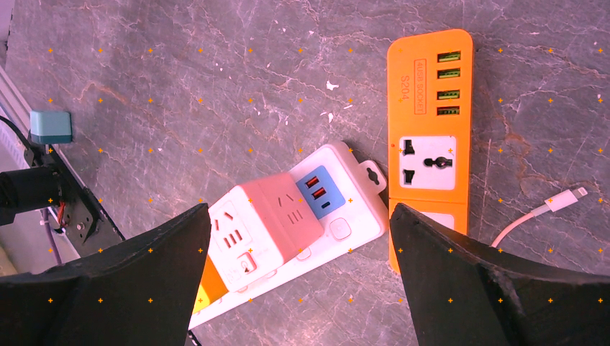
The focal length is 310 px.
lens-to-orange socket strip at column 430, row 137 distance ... 19.4 cm
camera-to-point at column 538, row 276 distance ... 6.3 cm
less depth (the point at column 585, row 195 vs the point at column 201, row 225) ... The point at column 201, row 225
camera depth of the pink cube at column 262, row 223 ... 19.5 cm
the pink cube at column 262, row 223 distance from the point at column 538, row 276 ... 15.1 cm
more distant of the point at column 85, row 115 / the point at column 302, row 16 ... The point at column 85, row 115
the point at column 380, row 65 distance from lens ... 23.1 cm
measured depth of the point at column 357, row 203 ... 22.5 cm
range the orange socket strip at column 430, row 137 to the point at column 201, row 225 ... 14.4 cm
